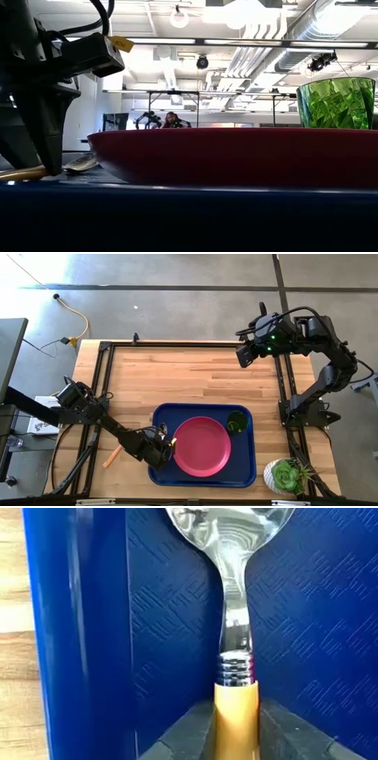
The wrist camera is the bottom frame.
To point directly at the spoon seen at (230, 530), which way does the arm need to shift in the wrist camera view, upward or downward?
[A] up
[B] down

[A]

Give the depth of the spoon seen at (230, 530) relative to the camera.
[A] 8 inches
[B] 2 inches
[C] 4 inches

[C]

